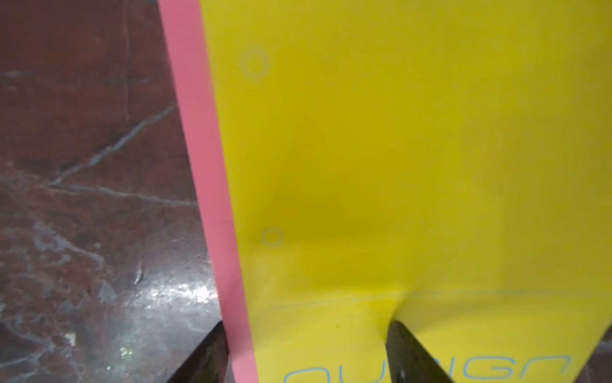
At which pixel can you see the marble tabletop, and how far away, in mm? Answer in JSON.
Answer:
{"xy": [65, 163], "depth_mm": 75}

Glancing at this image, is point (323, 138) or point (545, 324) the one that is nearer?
point (323, 138)

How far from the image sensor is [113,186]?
0.255ft

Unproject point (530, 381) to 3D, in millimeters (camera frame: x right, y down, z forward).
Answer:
(96, 75, 101)

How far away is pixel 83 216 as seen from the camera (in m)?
0.08

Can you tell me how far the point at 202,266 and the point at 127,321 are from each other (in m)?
0.04

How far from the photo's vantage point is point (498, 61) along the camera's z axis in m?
0.06

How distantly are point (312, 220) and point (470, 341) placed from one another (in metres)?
0.08

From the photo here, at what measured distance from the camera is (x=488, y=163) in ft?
0.23

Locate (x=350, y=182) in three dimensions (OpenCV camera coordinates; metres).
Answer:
(0.013, -0.002, 0.071)

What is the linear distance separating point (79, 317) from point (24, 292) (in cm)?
2.0

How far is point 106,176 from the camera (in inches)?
3.02

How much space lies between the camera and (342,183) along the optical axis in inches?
2.81

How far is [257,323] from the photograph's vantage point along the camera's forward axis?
0.09 metres

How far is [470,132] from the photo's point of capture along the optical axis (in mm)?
67

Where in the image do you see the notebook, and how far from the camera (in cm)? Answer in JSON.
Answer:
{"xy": [417, 144], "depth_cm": 6.8}

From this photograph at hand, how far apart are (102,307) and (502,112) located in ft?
0.49

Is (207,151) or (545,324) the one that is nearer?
(207,151)

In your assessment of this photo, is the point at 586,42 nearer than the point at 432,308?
Yes
